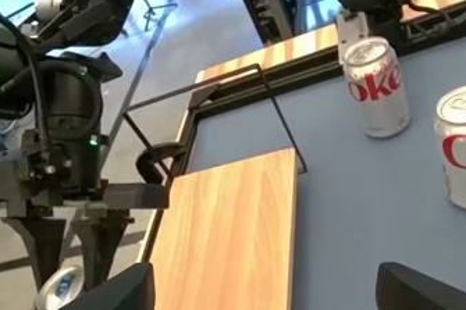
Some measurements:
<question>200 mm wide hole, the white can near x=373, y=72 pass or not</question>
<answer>Yep.</answer>
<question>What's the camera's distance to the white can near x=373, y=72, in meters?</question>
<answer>Around 0.557 m.</answer>
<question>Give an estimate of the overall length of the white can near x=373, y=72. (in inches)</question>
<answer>Around 5.1 in.</answer>
